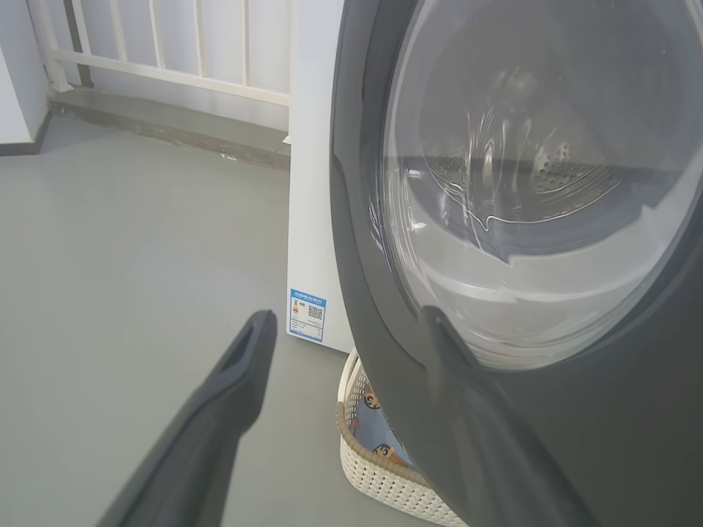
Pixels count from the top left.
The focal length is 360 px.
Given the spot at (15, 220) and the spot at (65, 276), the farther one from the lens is the spot at (15, 220).
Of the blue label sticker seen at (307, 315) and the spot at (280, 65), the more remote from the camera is the spot at (280, 65).
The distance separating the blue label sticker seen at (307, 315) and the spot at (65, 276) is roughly 51.2 cm.
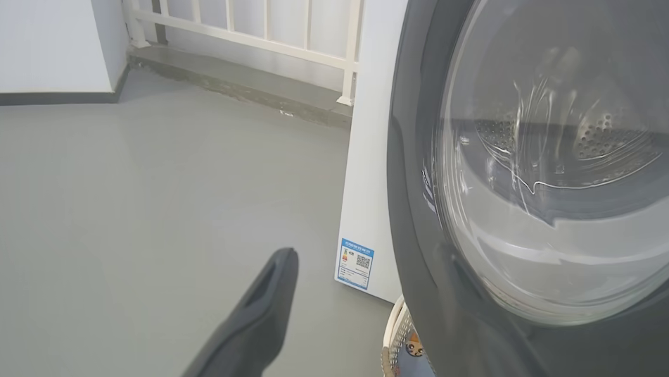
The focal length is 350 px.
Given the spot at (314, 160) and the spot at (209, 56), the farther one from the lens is the spot at (209, 56).
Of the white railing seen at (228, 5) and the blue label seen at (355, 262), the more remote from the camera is the white railing.
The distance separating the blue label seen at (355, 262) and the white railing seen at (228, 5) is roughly 111.0 cm.
